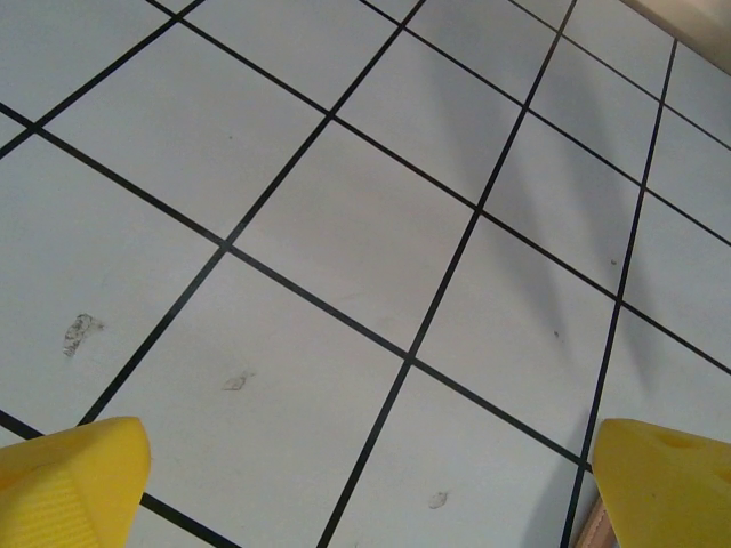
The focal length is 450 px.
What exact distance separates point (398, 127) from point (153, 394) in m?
0.191

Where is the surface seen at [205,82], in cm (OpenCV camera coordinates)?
(-8.4, -10.2, 23.7)

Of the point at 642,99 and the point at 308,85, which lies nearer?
the point at 308,85

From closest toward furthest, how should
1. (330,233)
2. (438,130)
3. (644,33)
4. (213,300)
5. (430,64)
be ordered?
(213,300) → (330,233) → (438,130) → (430,64) → (644,33)

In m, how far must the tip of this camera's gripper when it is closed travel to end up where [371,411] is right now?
0.107

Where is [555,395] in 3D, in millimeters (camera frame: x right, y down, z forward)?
(97, 60, 227)

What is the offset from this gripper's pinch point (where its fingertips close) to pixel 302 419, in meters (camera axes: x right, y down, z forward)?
(-0.027, 0.025, 0.094)

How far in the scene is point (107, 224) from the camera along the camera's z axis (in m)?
0.194

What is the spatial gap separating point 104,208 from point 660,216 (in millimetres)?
334

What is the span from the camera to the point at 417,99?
10.94 inches

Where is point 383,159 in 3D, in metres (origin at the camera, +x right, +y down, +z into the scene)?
(0.011, -0.066, 0.252)

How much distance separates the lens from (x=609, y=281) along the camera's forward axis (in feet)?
0.880

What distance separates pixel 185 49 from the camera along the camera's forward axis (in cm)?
24.1

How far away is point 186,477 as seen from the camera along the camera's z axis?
16.7cm

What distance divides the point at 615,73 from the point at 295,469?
371 millimetres

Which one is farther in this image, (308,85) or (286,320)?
(308,85)

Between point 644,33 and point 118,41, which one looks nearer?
point 118,41

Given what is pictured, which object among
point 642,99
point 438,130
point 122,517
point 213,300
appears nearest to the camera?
point 122,517

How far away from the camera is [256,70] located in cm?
25.0

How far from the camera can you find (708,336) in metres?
0.276

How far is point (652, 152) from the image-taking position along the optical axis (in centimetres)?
33.0

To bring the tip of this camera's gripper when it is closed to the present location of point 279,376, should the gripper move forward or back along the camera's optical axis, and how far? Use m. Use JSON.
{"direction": "forward", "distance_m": 0.098}

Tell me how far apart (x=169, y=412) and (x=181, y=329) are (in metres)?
0.033

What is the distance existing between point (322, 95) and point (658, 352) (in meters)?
0.243

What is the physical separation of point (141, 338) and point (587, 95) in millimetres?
338

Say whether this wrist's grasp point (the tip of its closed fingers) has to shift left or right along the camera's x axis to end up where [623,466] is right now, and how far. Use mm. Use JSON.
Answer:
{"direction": "right", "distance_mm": 48}

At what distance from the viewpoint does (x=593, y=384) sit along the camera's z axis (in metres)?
0.237
